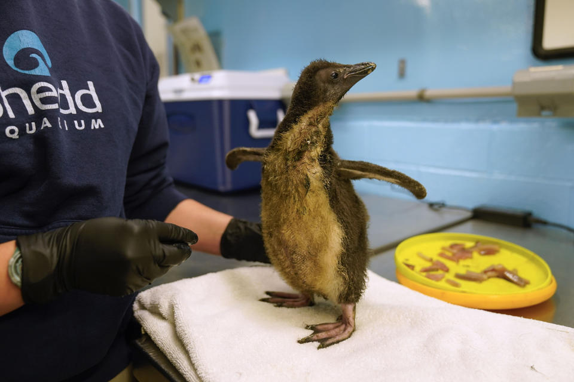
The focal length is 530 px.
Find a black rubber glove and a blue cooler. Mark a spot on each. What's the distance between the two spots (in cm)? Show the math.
Black rubber glove: pixel (100, 256), depth ≈ 56.7 cm
Blue cooler: pixel (220, 124), depth ≈ 131.4 cm
Difference in the image plane ≈ 23.8 cm
Depth difference = 131.4 − 56.7 = 74.7 cm
Distance = √(difference in the image plane² + depth difference²) = √(23.8² + 74.7²) = 78.4 cm
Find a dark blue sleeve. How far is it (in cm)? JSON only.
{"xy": [150, 155], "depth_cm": 79.0}
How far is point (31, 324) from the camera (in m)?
0.602
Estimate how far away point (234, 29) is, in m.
1.810
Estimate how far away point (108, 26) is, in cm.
71.3
